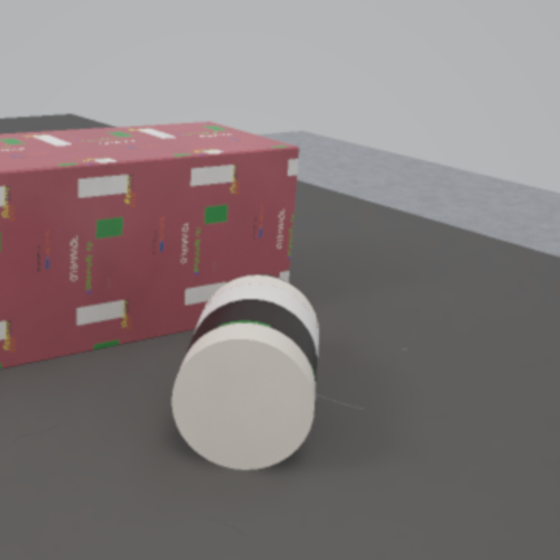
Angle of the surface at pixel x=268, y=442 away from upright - 0°
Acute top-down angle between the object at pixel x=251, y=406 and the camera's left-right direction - 87°
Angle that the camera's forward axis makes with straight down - 72°
